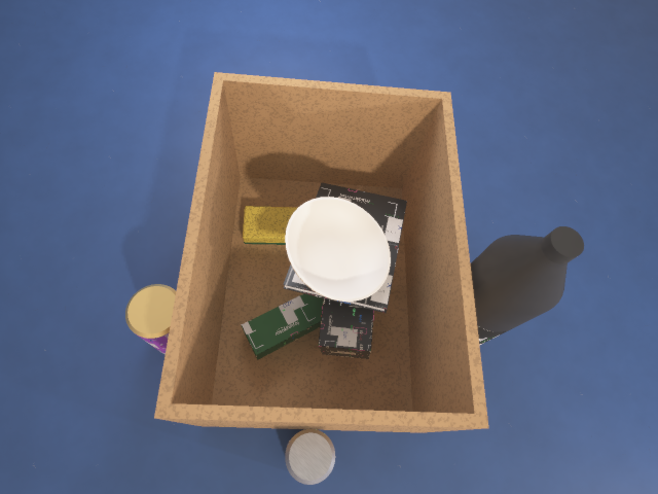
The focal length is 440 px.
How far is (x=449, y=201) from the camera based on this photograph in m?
0.509

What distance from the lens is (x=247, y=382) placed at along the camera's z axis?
1.992ft

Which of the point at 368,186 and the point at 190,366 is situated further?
the point at 368,186

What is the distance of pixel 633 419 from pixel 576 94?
0.616m

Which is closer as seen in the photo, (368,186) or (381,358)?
(381,358)

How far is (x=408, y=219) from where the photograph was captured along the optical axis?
0.696 metres

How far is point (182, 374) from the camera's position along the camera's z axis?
42.3 cm

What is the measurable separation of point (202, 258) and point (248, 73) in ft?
1.620

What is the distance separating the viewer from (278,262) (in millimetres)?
682

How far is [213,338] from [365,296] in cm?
21.9

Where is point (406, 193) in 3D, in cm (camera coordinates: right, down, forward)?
(12.7, -8.7, 72.0)

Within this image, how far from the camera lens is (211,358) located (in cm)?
57.0

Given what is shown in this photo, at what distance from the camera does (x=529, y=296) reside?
0.425m

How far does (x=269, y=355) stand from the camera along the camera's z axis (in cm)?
62.4

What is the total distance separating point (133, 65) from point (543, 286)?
0.791m

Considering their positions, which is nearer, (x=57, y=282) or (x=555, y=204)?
(x=57, y=282)

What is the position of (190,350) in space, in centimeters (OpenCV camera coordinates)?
(-14.2, 10.6, 45.2)
